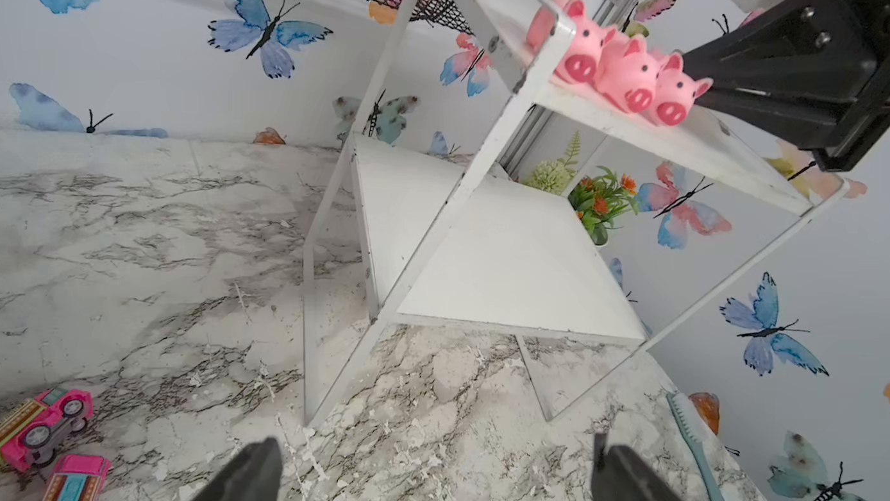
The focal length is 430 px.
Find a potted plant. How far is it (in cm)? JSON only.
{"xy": [601, 199], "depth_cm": 61.5}
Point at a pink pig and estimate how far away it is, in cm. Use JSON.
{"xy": [678, 89], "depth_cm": 21.5}
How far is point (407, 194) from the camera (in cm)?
39.2
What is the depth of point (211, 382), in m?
0.37
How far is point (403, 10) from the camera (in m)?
0.36
